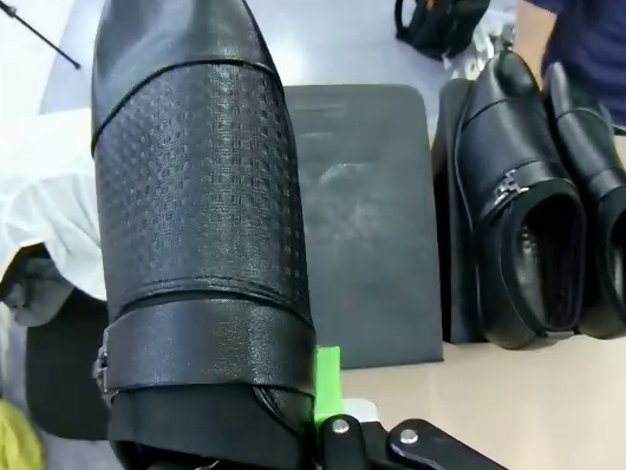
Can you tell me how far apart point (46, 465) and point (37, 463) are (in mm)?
79

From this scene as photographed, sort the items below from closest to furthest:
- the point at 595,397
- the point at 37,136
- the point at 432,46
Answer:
the point at 595,397
the point at 37,136
the point at 432,46

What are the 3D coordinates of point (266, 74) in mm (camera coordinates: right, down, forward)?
(-15, -51, 129)

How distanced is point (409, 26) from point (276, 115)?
167.2 centimetres

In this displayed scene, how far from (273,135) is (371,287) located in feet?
0.80

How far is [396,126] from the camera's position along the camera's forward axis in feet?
1.20

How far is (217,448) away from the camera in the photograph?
8.8 cm

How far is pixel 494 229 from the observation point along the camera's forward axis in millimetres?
299

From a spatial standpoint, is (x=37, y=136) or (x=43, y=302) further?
(x=43, y=302)

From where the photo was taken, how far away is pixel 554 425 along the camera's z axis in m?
0.38

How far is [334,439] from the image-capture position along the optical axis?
0.10 metres

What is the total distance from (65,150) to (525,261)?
74.7 cm

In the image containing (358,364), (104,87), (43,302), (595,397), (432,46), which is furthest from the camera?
(432,46)

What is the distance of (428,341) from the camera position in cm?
34.8

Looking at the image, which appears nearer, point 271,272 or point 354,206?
point 271,272

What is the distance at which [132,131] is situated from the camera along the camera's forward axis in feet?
0.38

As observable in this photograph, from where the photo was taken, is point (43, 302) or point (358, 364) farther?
point (43, 302)

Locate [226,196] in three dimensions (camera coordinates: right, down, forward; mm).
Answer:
(-23, -10, 111)

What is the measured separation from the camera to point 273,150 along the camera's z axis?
12.4 centimetres

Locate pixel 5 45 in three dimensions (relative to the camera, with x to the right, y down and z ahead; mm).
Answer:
(-1733, -1108, 1808)

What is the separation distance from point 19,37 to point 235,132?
2.60 m

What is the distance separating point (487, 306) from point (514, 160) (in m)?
0.12

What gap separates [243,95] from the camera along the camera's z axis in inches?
4.78
